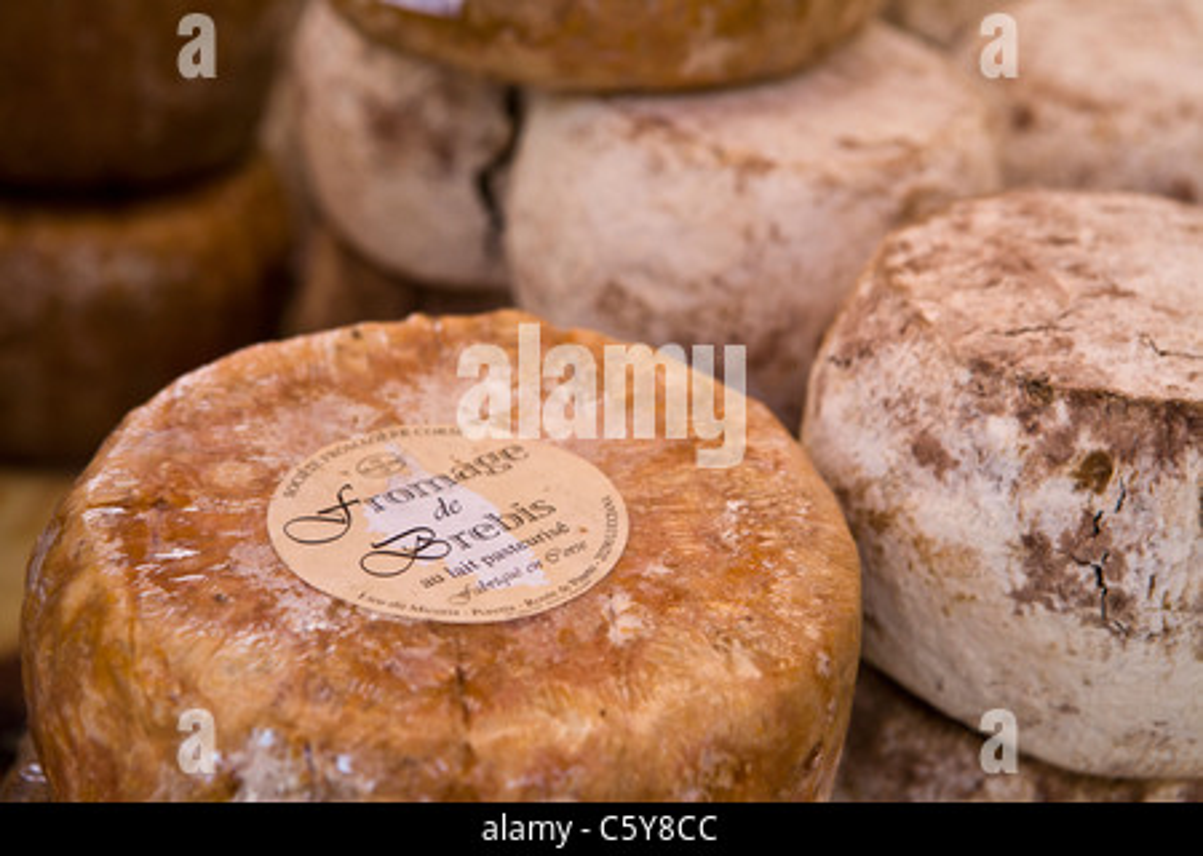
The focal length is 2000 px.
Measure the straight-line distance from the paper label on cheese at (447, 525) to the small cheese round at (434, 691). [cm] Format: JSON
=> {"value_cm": 5.8}
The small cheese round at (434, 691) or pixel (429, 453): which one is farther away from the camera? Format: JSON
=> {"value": "pixel (429, 453)"}
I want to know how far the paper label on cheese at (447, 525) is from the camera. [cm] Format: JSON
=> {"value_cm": 47.3}
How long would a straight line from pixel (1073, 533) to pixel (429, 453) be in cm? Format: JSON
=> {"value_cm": 15.9}
